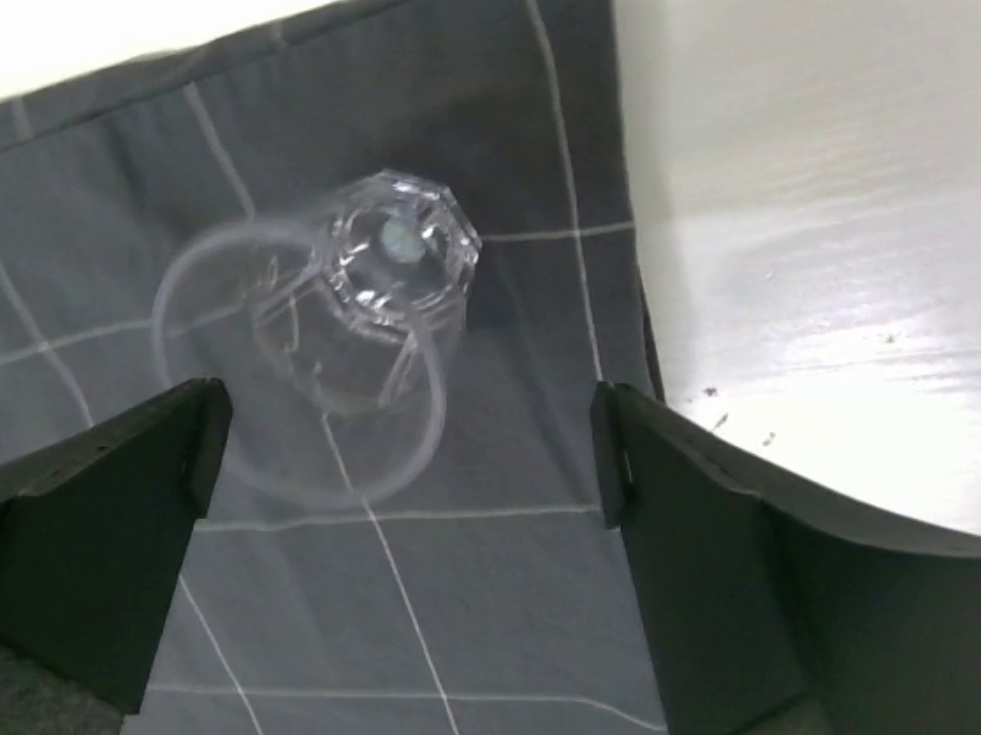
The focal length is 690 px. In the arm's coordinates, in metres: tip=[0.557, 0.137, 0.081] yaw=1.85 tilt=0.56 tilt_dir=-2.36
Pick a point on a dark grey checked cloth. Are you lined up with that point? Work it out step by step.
Dark grey checked cloth: pixel (472, 607)
Spot straight below the gripper: (466, 311)
Offset right in the image ~ 0.002 m
Offset up in the image ~ -0.116 m
Image right, in the arm's axes = (cos(yaw), sin(yaw)) = (cos(1.85), sin(1.85)) = (-0.276, 0.961)
Image up, in the arm's axes = (-sin(yaw), cos(yaw)) = (-0.961, -0.276)
Move = offset right * image right + offset up * image up = 0.002 * (-0.276, 0.961) + (-0.116) * (-0.961, -0.276) = (0.111, 0.034) m
Goal = tip + move = (0.557, 0.137) + (0.111, 0.034) = (0.668, 0.171) m
Distance to move = sqrt(0.111**2 + 0.034**2) = 0.116 m
Lined up (within 0.02 m)? 0.116 >= 0.02, so no
